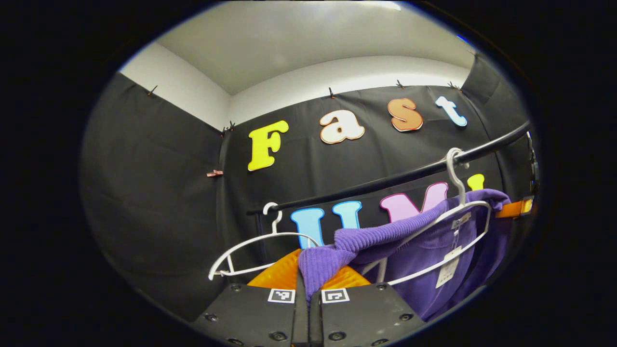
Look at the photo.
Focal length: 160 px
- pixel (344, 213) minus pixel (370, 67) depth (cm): -71.2
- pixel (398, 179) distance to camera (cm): 20.2
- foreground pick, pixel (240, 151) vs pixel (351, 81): pixel (240, 151)
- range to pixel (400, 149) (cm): 64.8
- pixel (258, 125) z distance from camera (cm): 103.5
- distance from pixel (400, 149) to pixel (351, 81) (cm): 128.1
